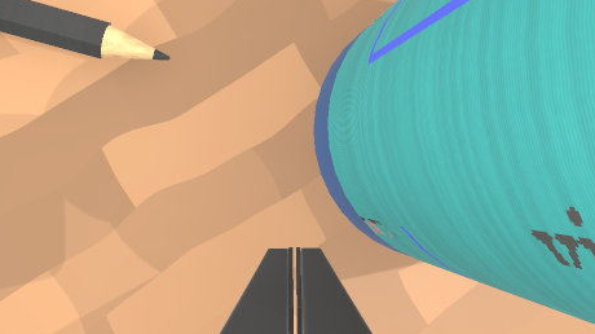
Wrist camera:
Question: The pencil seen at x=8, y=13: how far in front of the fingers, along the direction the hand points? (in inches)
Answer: About 1.0 in

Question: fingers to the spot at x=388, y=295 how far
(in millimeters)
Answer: About 34 mm

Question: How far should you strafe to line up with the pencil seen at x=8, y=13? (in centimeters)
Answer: 6.0 cm left

